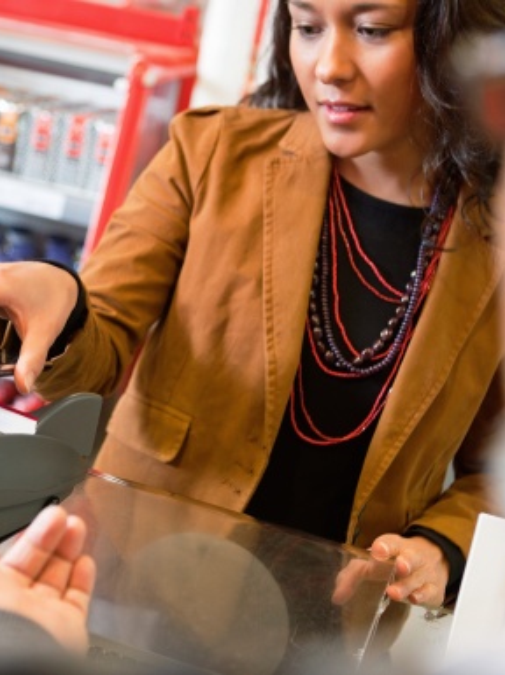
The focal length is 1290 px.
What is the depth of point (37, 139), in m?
3.174
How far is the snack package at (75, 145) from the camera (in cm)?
315.8
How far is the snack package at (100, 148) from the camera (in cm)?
313.9
